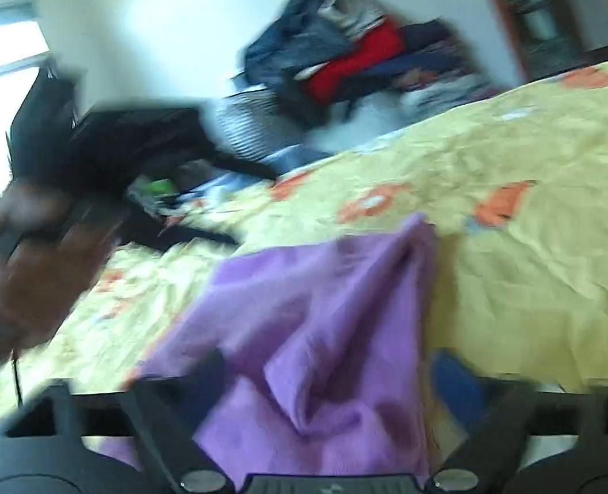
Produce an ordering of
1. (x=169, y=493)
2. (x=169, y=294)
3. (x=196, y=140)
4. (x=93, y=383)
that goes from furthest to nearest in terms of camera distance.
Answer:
(x=169, y=294) → (x=93, y=383) → (x=196, y=140) → (x=169, y=493)

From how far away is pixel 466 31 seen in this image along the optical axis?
2.118 meters

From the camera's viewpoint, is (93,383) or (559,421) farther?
(93,383)

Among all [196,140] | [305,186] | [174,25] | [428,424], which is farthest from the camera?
[174,25]

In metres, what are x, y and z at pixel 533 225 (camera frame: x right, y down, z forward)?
(0.176, -0.018, 0.298)

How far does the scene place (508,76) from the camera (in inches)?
85.15

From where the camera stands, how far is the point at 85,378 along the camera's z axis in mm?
496

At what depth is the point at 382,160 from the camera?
68.1 centimetres

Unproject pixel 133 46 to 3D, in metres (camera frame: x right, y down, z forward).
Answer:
(-1.341, -1.547, 2.892)

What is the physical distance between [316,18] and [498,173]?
191.5cm

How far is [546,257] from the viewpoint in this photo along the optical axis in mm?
257

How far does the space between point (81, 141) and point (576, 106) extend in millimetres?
569

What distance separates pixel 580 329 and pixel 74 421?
0.224 m

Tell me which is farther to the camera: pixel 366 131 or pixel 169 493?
pixel 366 131

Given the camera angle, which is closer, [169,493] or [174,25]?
[169,493]

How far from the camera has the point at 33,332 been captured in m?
0.204

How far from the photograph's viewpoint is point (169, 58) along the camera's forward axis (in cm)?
285.5

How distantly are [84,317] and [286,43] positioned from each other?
189.5 cm

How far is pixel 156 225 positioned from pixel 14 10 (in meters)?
3.321

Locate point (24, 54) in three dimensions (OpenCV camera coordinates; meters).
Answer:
(-2.017, -1.371, 2.370)

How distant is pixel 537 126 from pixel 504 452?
1.741 ft

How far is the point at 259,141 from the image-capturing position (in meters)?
2.158

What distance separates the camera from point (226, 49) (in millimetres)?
2682
